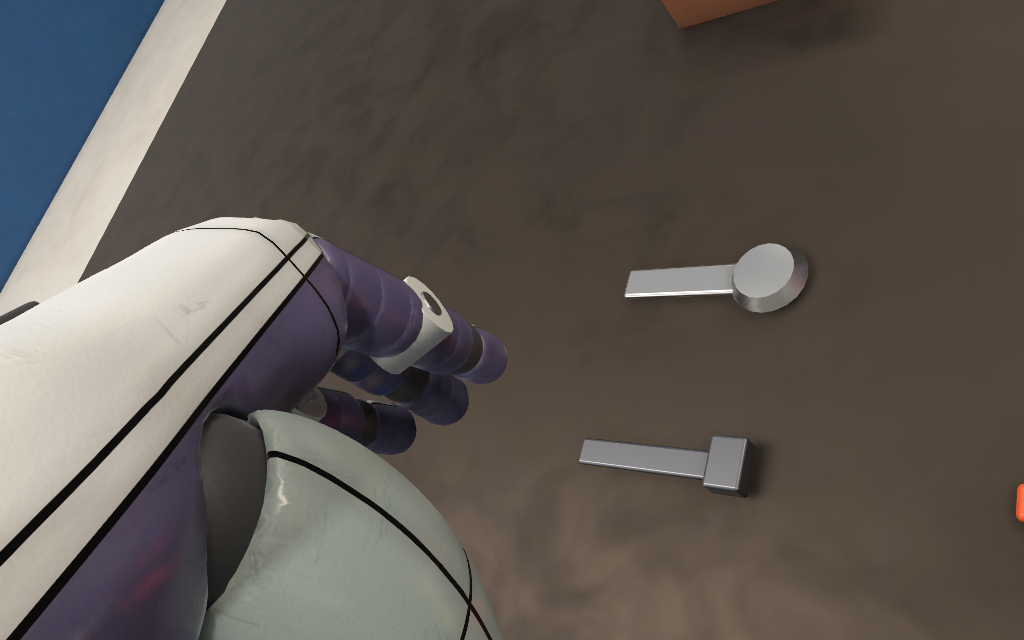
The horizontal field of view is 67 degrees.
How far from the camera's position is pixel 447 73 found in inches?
29.72

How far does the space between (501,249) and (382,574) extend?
1.676 feet

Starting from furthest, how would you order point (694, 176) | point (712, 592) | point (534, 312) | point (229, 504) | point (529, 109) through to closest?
point (529, 109)
point (534, 312)
point (694, 176)
point (712, 592)
point (229, 504)

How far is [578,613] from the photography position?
41.3 cm

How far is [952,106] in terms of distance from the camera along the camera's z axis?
412 millimetres

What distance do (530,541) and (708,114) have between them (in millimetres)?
300

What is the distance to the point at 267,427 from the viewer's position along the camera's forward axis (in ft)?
0.276

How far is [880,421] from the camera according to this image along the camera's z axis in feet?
1.189

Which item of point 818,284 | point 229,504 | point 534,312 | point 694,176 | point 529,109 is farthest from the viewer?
point 529,109

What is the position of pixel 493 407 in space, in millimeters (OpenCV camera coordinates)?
(-12, 59, 518)

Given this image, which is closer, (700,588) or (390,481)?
(390,481)

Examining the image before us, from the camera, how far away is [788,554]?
0.361 metres

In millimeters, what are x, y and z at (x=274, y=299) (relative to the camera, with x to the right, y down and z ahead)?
(-32, -3, 104)

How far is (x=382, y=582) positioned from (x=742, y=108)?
0.480 m

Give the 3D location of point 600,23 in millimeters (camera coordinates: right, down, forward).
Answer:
(73, -244, 638)

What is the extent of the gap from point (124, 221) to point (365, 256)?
24.75 inches

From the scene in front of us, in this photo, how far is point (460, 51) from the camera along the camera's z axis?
2.489 ft

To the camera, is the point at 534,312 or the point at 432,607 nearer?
the point at 432,607

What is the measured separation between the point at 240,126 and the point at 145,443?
104.7 cm

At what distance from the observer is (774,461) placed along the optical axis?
0.385m

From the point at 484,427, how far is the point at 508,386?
32 millimetres

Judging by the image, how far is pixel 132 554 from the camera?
6.2 centimetres

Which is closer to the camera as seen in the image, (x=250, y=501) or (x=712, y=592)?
(x=250, y=501)
